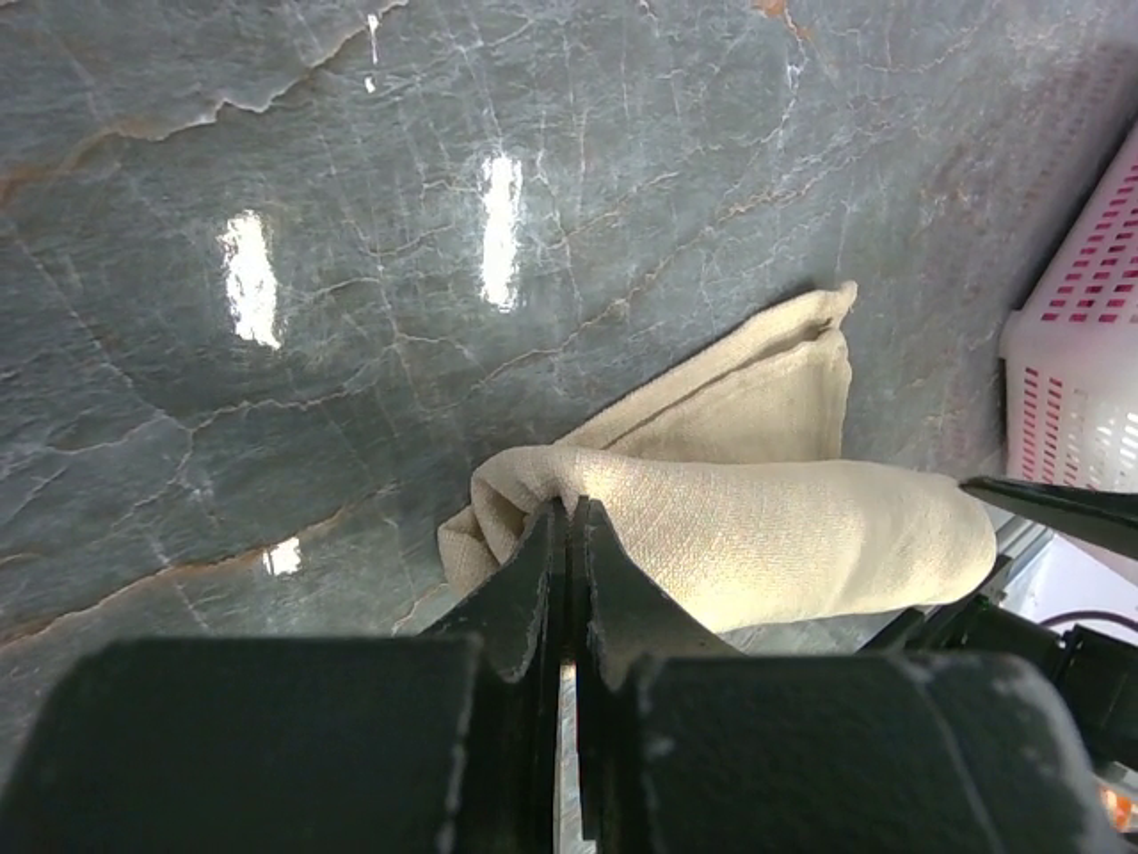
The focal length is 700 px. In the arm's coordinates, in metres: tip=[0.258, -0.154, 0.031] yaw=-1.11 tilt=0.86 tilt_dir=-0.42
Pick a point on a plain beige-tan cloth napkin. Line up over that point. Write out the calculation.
Plain beige-tan cloth napkin: pixel (729, 493)
Where the gripper would land: (525, 491)
Offset right in the picture ≈ 0.055 m
Offset up in the picture ≈ -0.012 m
Picture right, in the arm's axes = (cos(yaw), sin(yaw)) = (cos(-1.11), sin(-1.11)) = (0.445, -0.896)
Picture up, in the arm's axes = (-sin(yaw), cos(yaw)) = (0.896, 0.445)
Move = offset right * picture right + offset up * picture up = 0.055 * (0.445, -0.896) + (-0.012) * (0.896, 0.445) = (0.014, -0.055) m
Goal = tip + move = (0.258, -0.154) + (0.014, -0.055) = (0.272, -0.209) m
Length of the move = sqrt(0.014^2 + (-0.055)^2) = 0.057 m
Lined up to begin with (within 0.02 m)? 0.057 >= 0.02, so no
